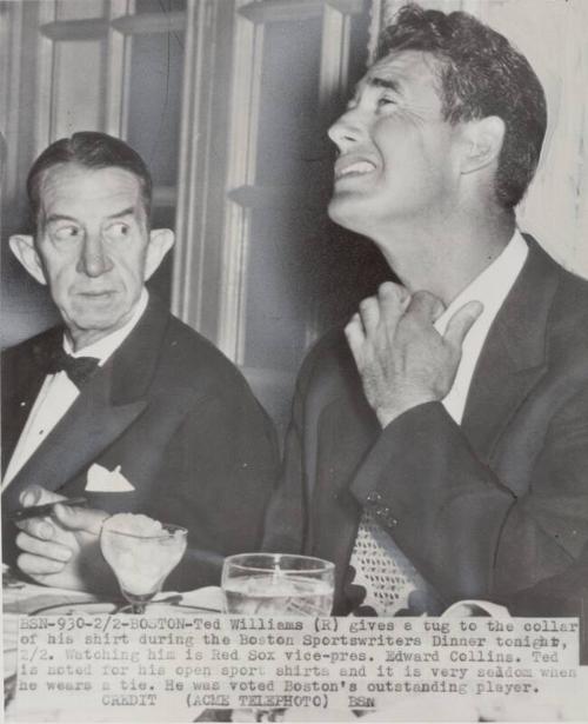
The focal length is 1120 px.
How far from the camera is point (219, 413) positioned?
1.45 meters

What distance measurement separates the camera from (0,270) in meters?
1.46

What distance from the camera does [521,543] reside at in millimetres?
1398

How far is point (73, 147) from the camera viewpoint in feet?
4.78

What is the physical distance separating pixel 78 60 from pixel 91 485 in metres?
0.56

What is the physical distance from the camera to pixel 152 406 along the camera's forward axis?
1454 mm

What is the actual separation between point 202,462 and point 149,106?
18.4 inches

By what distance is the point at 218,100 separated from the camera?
145cm

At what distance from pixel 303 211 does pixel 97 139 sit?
29 centimetres

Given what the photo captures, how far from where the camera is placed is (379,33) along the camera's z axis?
1444 millimetres

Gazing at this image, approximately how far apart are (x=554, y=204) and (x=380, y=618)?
1.89ft

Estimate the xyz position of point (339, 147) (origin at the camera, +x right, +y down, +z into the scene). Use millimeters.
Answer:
(58, -275, 1443)

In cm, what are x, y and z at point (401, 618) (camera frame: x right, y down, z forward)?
(14, 33, 143)

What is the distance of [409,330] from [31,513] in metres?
0.54

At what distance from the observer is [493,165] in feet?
4.68

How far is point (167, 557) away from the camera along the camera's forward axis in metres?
1.42

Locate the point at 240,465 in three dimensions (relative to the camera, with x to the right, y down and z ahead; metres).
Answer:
(-0.07, 0.13, 1.45)

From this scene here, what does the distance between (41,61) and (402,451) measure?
0.70 meters
